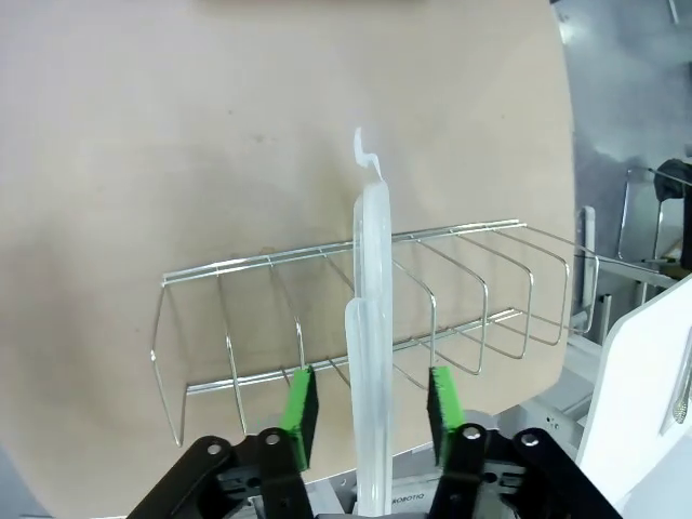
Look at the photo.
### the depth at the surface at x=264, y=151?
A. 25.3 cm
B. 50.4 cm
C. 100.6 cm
A

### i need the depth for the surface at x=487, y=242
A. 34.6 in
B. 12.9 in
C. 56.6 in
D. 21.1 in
B

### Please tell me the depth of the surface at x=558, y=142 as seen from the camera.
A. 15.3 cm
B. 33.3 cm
B

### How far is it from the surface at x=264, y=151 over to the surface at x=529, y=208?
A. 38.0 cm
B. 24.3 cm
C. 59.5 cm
B

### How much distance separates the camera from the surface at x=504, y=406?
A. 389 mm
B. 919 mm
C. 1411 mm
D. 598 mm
A

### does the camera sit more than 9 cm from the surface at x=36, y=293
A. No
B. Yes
B

